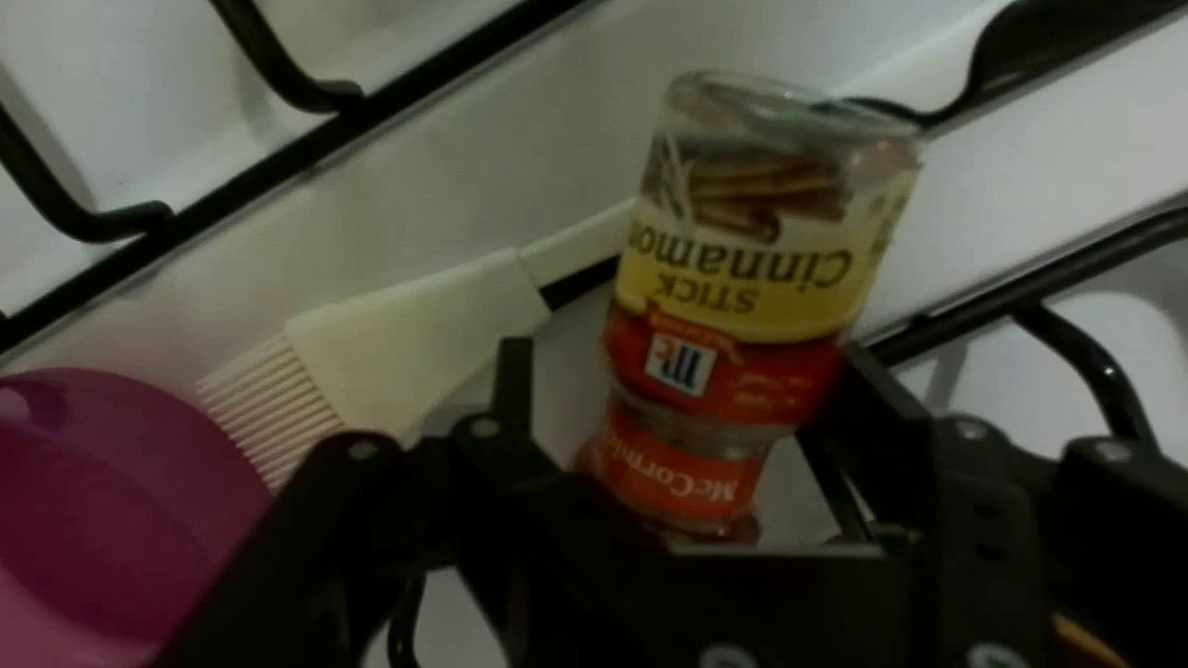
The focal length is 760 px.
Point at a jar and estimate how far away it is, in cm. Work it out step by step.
Pixel: (744, 297)
Endpoints: (615, 277), (841, 348)
Apparent size = sqrt((841 - 615)^2 + (348 - 277)^2) = 237 px
True size: about 4.6 cm
Distance = focal length * true size / apparent size = 760 * 4.6 / 237 = 14.8 cm
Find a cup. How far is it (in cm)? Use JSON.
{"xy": [77, 514], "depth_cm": 22.0}
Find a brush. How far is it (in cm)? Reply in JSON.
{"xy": [417, 329], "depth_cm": 19.5}
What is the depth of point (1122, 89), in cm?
17.0
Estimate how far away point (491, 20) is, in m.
0.176
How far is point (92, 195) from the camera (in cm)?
20.6
